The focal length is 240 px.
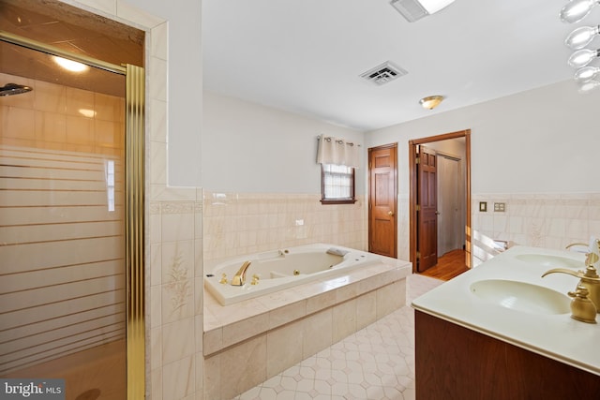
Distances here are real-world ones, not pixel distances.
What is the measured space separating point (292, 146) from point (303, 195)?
0.70m

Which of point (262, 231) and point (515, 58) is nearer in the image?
point (515, 58)

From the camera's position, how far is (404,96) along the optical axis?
2.70m

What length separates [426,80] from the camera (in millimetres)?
2336

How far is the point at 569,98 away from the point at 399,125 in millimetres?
1770

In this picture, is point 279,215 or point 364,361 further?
point 279,215

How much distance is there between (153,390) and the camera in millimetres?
1149

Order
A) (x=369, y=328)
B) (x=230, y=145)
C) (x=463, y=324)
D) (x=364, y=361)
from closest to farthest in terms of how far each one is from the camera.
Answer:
1. (x=463, y=324)
2. (x=364, y=361)
3. (x=369, y=328)
4. (x=230, y=145)

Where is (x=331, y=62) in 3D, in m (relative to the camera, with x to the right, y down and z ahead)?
(0.27, -1.20, 2.05)

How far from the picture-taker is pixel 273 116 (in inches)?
122

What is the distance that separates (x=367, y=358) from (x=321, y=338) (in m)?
0.36

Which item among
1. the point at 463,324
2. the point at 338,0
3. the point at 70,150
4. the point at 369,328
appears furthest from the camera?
the point at 369,328

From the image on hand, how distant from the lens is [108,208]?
1.19 metres

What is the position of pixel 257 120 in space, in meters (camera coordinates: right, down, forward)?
(-0.54, -1.00, 2.95)

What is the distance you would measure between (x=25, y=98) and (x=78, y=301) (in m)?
0.98

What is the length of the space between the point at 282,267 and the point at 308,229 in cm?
80

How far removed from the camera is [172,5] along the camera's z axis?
3.88 ft

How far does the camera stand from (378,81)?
2.35 m

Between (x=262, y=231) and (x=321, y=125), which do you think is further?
(x=321, y=125)

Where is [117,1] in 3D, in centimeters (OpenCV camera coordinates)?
(-82, -90, 106)

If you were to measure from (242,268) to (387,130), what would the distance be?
319 cm

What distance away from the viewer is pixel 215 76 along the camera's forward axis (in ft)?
7.49

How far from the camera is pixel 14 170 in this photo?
1057 millimetres
